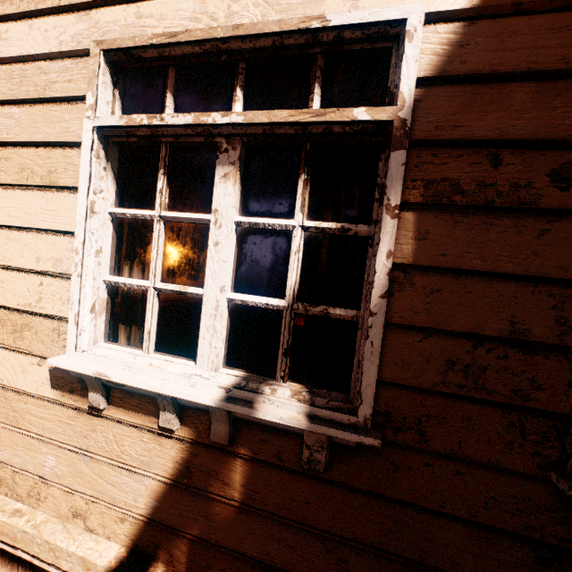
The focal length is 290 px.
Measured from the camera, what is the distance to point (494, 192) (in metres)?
0.94

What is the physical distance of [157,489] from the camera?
1.31 meters

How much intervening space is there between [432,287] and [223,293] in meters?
0.82

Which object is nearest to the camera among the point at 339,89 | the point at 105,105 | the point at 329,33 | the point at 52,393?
the point at 329,33

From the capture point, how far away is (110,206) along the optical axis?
1412mm

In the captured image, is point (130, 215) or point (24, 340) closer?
point (130, 215)

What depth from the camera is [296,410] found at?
1091 millimetres

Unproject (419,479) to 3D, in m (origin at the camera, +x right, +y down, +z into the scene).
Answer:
(0.48, 0.69, 1.02)

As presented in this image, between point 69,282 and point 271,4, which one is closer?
point 271,4

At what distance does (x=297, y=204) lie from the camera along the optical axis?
46.1 inches

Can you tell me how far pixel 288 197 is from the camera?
25.8 feet

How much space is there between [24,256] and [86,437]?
971mm

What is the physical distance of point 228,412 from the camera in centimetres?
113

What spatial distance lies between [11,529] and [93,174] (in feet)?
5.83

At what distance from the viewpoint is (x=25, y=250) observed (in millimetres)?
1481

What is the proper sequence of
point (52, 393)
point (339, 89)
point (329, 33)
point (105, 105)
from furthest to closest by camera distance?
point (52, 393) > point (105, 105) > point (339, 89) > point (329, 33)

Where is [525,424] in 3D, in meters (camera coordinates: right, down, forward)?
(0.79, 0.46, 0.94)

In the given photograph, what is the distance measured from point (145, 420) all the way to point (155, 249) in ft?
2.58

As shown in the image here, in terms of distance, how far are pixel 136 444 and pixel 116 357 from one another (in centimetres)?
41

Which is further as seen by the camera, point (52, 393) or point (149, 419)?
point (52, 393)

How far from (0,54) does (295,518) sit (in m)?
2.64

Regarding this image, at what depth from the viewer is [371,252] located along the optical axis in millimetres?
1085

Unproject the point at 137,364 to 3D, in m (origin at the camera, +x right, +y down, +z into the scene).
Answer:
(-0.67, 0.35, 1.30)
